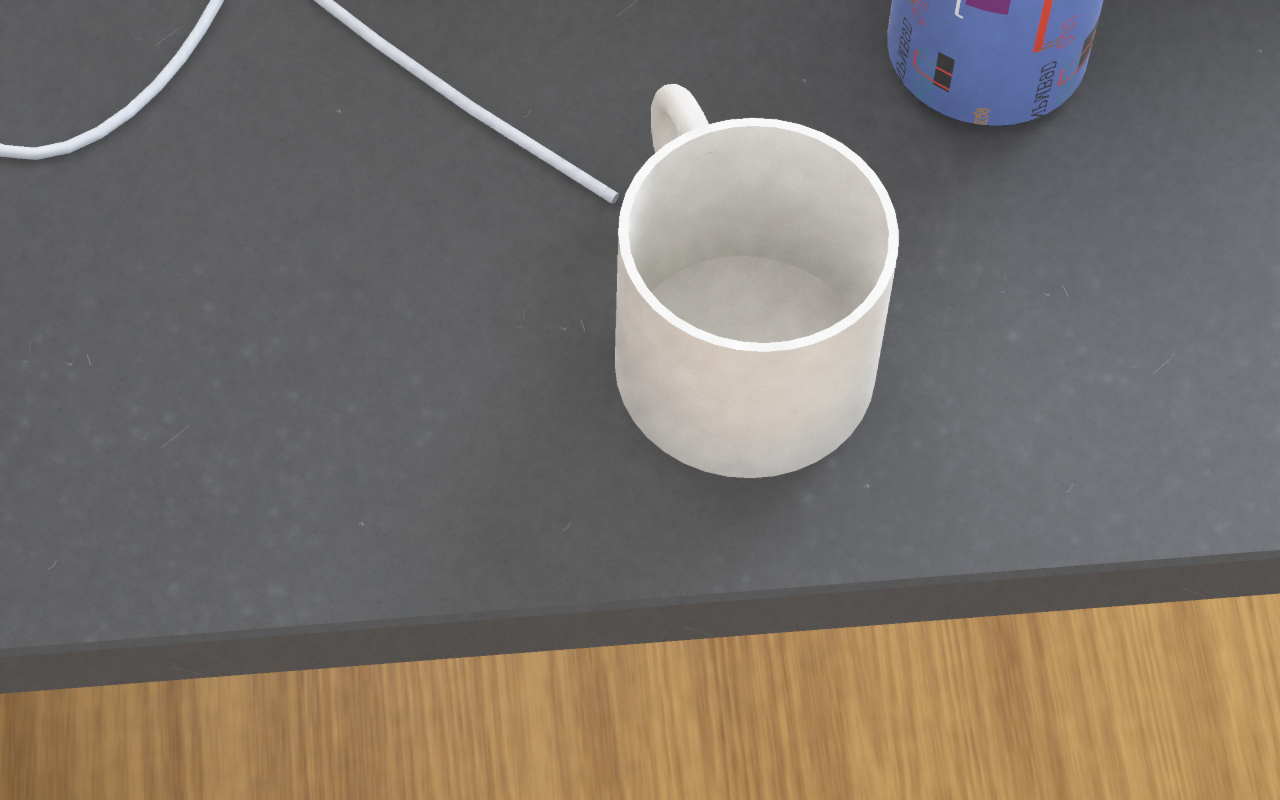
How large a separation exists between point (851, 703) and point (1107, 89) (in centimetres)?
89.4

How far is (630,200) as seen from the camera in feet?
2.98

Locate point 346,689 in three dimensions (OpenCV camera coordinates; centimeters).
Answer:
(-18.7, 18.4, 186.9)

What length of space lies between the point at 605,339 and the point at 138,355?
0.505 ft

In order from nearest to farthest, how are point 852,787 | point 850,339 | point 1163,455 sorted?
point 850,339 < point 1163,455 < point 852,787

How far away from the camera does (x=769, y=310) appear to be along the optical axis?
0.98 m

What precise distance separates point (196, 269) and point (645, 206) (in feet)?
0.53

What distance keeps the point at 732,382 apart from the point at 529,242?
0.410 feet

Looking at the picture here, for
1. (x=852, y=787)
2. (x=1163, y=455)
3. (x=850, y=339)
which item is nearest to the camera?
(x=850, y=339)

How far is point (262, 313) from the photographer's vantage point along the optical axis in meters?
0.98

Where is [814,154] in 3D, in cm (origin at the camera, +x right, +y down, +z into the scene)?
(5.5, -7.8, 92.9)

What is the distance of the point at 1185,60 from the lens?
103.9cm

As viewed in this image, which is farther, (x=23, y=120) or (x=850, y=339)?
(x=23, y=120)

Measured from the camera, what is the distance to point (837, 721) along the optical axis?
1.86 m

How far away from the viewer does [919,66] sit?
39.63 inches

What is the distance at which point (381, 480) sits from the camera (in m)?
0.95

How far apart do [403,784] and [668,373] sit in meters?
0.97

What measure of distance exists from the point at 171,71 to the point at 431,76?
9.0 centimetres

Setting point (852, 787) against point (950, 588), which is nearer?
point (950, 588)

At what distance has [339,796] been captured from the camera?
1.83m

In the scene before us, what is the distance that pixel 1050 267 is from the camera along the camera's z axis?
99.3 centimetres

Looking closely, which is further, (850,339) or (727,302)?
(727,302)

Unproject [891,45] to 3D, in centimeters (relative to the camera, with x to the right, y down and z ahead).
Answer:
(8.8, -12.4, 102.4)
